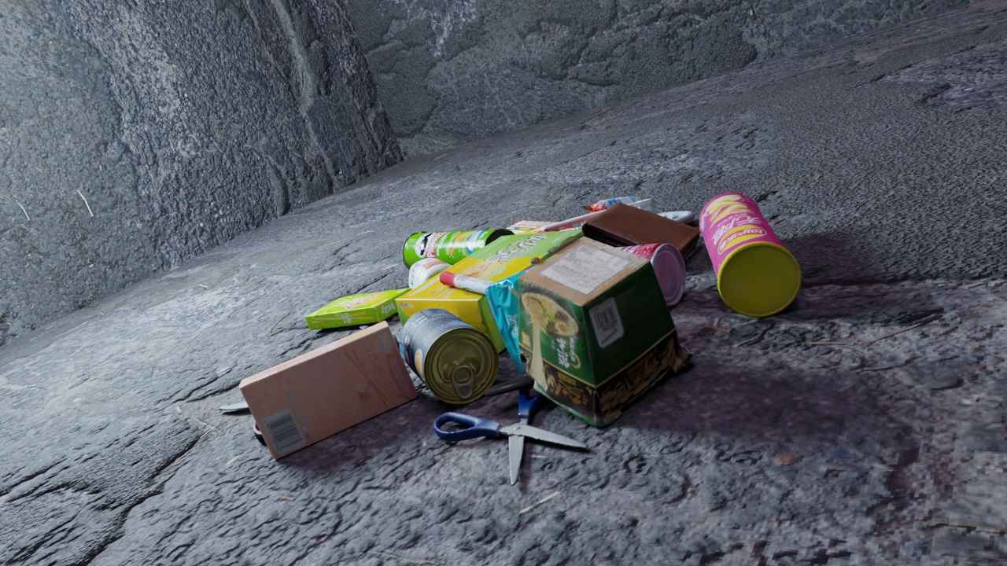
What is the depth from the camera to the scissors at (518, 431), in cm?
61.2
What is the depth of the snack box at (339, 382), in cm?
73.3
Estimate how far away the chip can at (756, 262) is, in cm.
73.8
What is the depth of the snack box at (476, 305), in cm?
89.0
